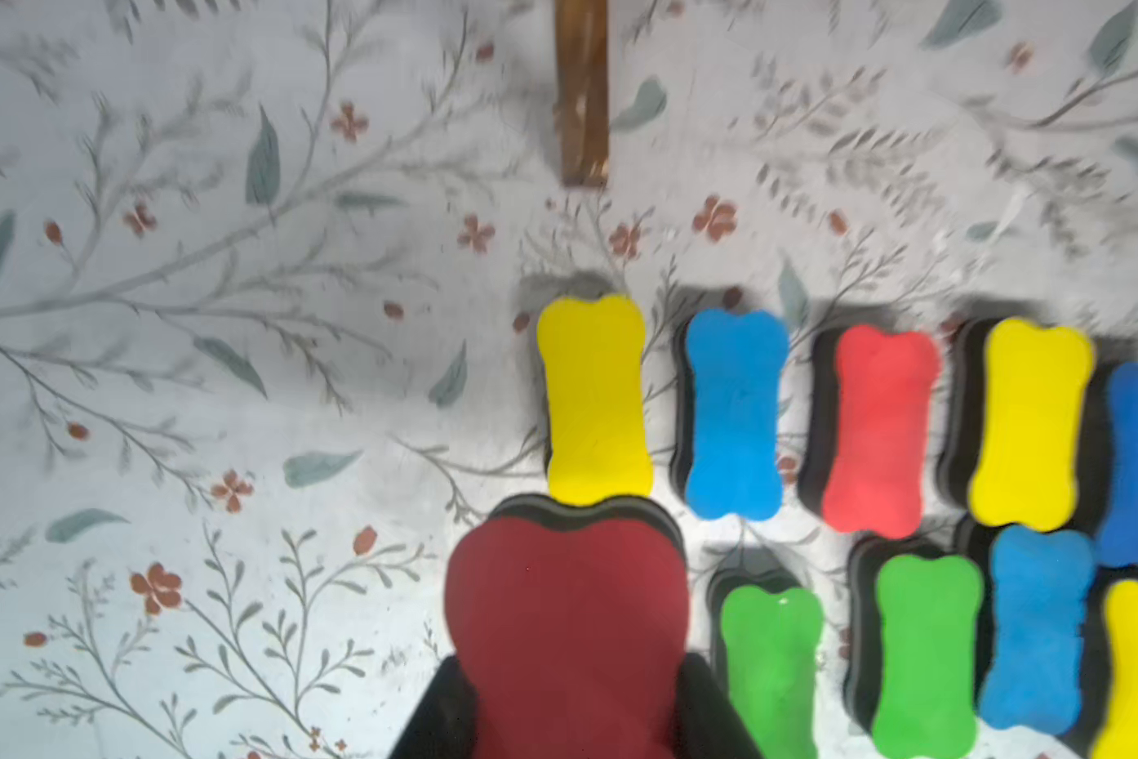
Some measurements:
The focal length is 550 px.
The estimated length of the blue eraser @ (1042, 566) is 3 in.
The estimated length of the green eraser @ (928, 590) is 3 in.
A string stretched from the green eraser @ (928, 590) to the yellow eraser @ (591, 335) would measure 6 in.
